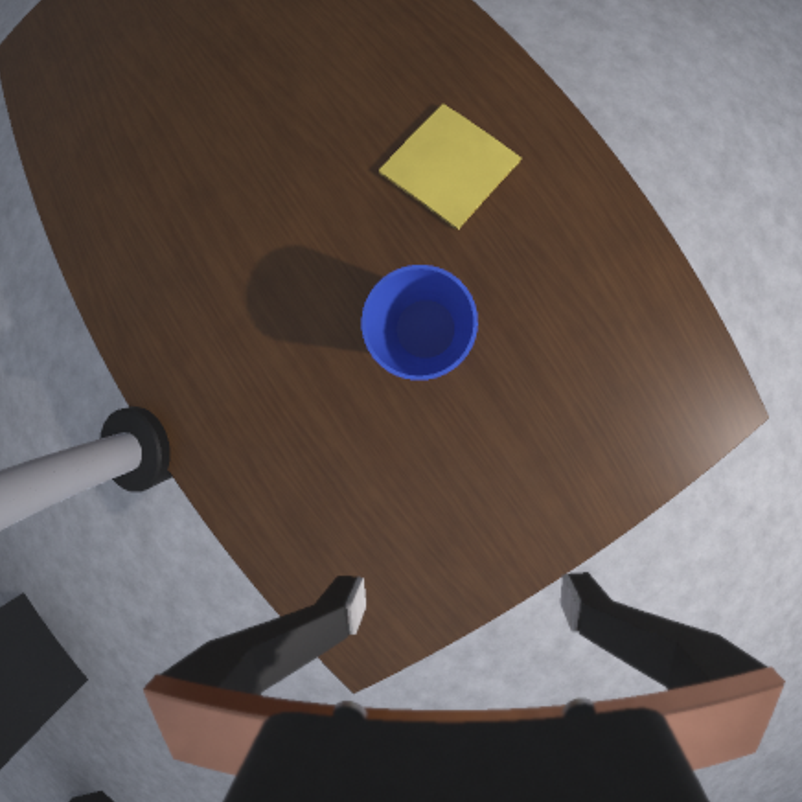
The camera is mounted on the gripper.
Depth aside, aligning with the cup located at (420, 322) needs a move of 1.4 inches left and 3.7 inches up.
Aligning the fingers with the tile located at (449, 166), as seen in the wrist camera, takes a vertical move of 9.5 inches up.
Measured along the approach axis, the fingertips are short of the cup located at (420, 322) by 11.8 inches.
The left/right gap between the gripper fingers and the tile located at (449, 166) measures 0.4 inches left.
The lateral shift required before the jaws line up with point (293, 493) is 6.4 inches left.
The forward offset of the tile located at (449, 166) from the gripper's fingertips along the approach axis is 11.6 inches.
